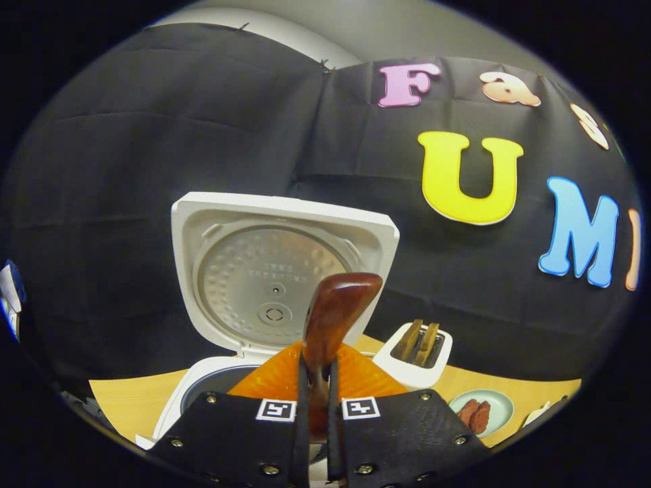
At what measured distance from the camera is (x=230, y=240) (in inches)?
7.39

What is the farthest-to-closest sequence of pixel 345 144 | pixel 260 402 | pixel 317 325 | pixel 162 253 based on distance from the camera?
pixel 345 144 → pixel 162 253 → pixel 317 325 → pixel 260 402

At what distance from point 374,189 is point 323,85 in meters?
0.768

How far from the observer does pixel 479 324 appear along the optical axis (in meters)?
0.477

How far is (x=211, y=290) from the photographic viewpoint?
21.2 cm

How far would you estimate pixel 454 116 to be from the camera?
50.6 centimetres

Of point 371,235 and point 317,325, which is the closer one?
point 317,325

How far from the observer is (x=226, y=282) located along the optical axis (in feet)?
0.698

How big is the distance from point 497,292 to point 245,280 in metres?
0.625

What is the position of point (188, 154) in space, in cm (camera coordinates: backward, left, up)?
(-61.5, 49.7, 37.9)

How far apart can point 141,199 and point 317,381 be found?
0.839 metres

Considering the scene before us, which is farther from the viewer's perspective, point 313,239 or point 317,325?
point 313,239

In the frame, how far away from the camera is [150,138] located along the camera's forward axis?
1.601 ft

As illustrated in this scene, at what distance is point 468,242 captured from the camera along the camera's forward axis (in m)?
0.521

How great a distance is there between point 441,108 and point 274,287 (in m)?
0.808

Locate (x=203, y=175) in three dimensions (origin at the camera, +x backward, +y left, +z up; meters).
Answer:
(-0.681, 0.449, 0.292)

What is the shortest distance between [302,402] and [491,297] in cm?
62.9

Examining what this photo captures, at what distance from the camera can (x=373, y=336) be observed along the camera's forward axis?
71.4 cm

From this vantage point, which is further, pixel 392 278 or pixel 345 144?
pixel 345 144

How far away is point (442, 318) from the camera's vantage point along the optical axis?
564 millimetres

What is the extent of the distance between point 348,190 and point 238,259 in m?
0.656

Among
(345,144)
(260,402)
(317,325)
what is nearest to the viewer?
(260,402)

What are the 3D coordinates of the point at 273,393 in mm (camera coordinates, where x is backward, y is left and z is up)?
(-73, 22, -75)
